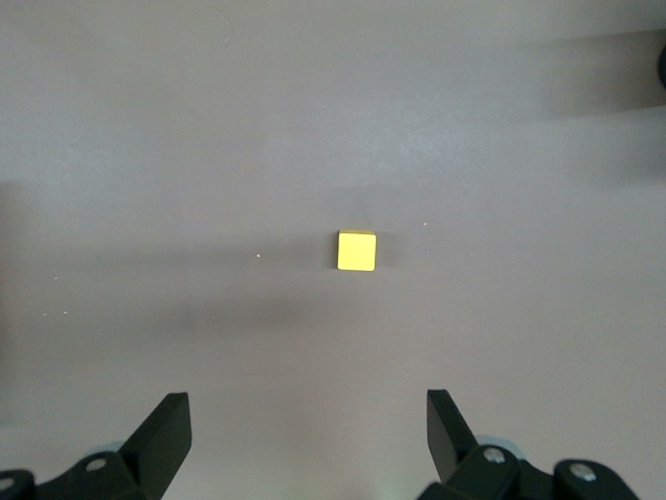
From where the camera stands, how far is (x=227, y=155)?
57.4 cm

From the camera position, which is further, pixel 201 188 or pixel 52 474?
pixel 52 474

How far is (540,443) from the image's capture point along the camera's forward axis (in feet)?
2.081

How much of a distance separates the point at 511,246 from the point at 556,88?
224 mm

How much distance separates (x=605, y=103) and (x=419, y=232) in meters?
0.306

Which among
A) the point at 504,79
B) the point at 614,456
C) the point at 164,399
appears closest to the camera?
the point at 164,399

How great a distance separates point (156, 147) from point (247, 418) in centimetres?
43.7

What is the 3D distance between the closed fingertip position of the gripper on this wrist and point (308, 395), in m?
0.497

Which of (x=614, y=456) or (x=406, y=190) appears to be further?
(x=614, y=456)

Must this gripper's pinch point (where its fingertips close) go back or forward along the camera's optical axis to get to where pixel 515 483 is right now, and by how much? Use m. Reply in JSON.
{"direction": "back", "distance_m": 0.067}

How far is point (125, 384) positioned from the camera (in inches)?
25.12

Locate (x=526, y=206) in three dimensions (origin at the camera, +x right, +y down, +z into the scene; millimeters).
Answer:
(272, -64, 574)

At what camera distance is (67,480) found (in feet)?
0.339

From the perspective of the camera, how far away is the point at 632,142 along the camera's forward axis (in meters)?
0.555

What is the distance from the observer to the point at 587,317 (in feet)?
1.962

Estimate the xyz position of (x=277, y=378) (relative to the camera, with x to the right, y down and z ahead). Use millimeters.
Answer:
(-91, 198, 629)

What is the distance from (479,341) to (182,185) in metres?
0.497

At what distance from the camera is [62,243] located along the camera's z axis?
23.68 inches

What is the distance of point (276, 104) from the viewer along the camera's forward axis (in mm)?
561

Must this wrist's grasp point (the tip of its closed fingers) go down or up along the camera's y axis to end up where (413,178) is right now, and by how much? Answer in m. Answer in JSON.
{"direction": "up", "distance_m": 0.163}

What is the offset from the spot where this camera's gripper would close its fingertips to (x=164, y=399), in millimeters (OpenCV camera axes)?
(-67, 8, 19)

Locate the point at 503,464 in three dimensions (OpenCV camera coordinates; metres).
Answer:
(0.042, 0.054, 0.101)

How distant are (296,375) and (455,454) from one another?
0.537m

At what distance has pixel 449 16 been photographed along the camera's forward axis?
21.08 inches

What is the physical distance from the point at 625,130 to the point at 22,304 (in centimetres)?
92.6

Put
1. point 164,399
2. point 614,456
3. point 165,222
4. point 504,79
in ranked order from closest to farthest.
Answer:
point 164,399 < point 504,79 < point 165,222 < point 614,456

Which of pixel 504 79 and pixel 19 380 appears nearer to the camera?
pixel 504 79
